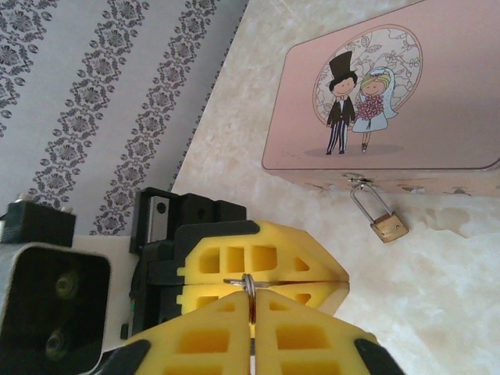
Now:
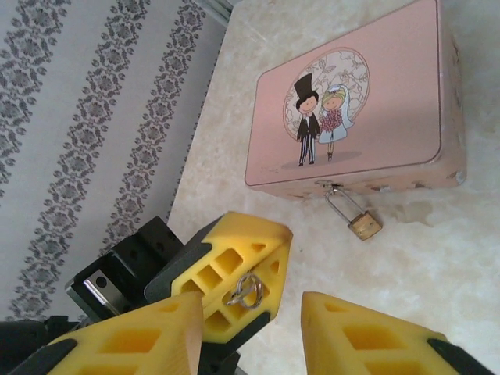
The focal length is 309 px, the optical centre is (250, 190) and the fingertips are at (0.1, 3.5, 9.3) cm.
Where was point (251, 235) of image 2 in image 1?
[300, 249]
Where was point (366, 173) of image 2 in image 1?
[405, 172]
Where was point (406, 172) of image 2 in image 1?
[450, 176]
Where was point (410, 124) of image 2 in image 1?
[466, 122]
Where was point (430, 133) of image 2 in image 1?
[490, 137]
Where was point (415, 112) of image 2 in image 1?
[474, 108]
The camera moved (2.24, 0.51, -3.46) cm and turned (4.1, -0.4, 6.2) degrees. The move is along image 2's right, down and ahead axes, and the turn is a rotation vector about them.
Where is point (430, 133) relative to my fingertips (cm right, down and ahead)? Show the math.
Match in image 1: (490, 137)
Lens distortion: small
Corrected for the turn = (490, 137) rotated by (-4.1, 0.4, -6.2) degrees = (485, 134)
Shift in x = 485 - 430 = 55 px
Pixels from centre = 485 - 250 = 235 px
Depth = (focal length × move right - pixels from centre × move ahead) / shift = (309 × 2.24 - 235 × (-3.46)) / 55 = (692.16 - (-813.1)) / 55 = 1505.26 / 55 = 27.4 cm
Right of the camera ≈ 16.3 cm
Down from the camera ≈ -5.1 cm
From the fingertips = (right, down, depth) - fingertips = (16.3, -5.1, 27.4) - (0.1, 3.5, 9.3) = (16.2, -8.6, 18.1) cm
If I closed now, would that point be between the fingertips? no
